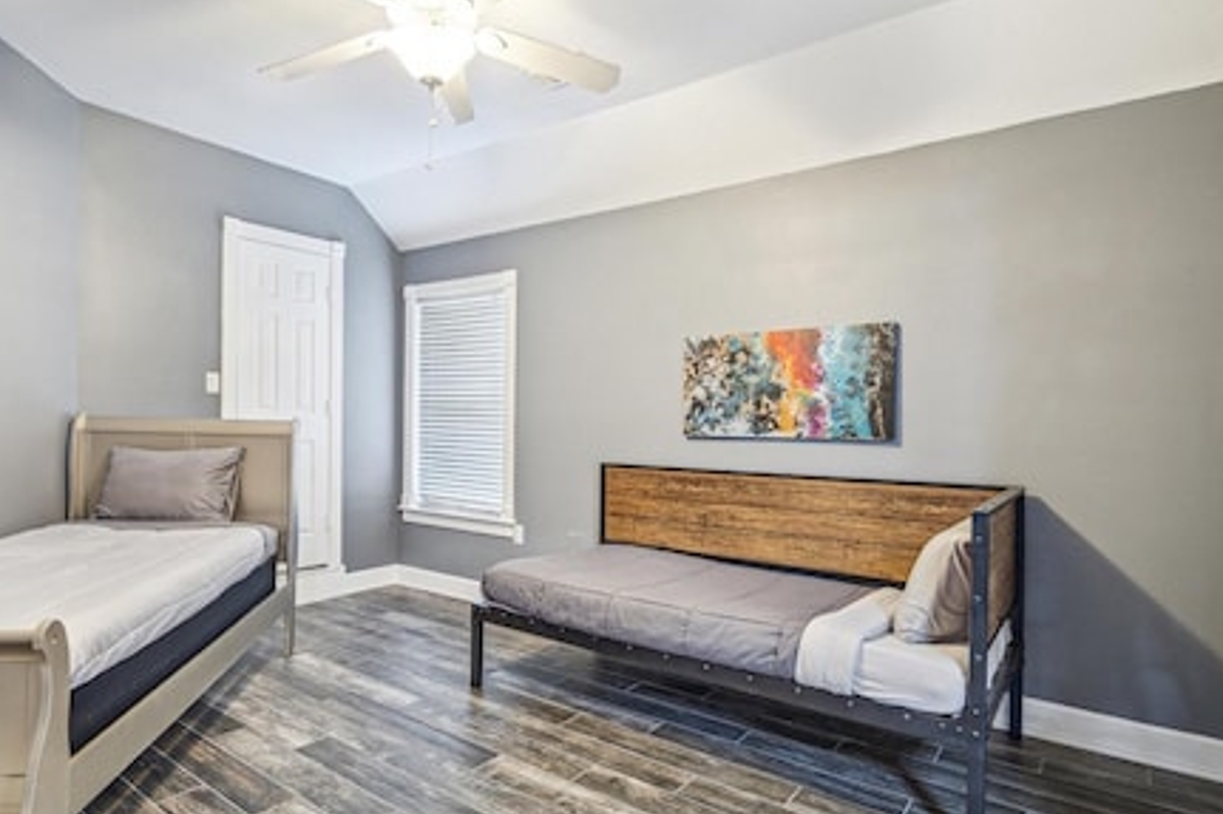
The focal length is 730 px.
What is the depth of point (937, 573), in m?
2.266
